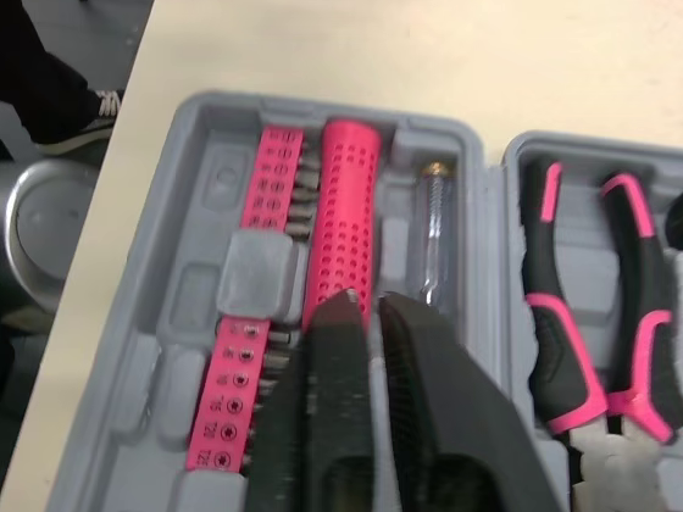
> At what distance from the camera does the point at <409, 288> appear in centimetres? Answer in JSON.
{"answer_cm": 16.7}
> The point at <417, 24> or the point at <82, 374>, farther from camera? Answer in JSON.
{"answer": "point at <417, 24>"}
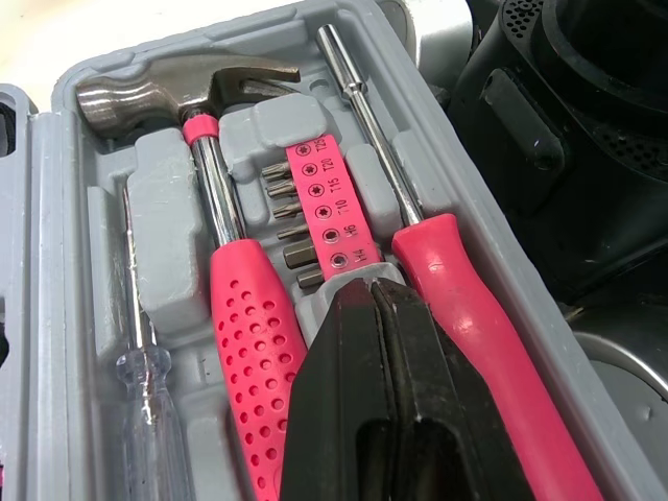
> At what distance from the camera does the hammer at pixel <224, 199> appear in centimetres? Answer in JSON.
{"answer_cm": 11.9}
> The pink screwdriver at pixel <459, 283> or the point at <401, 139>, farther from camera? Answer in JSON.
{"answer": "point at <401, 139>"}
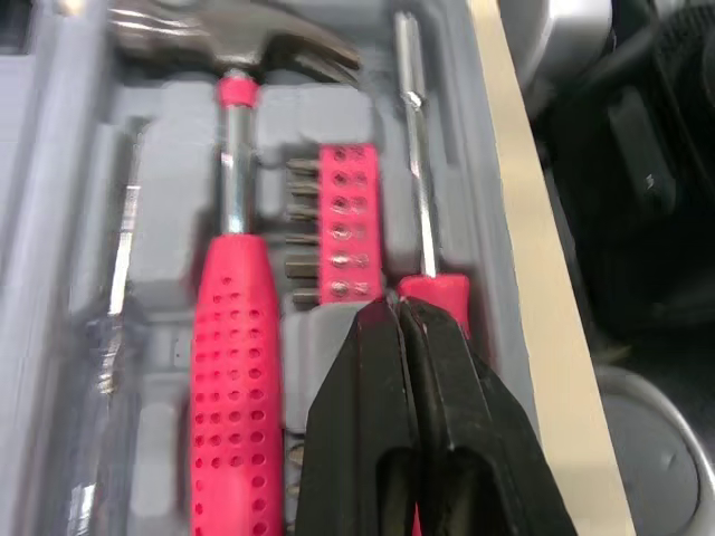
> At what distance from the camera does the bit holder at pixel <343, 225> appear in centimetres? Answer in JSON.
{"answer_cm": 11.8}
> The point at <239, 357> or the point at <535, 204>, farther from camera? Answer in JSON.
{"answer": "point at <535, 204>"}
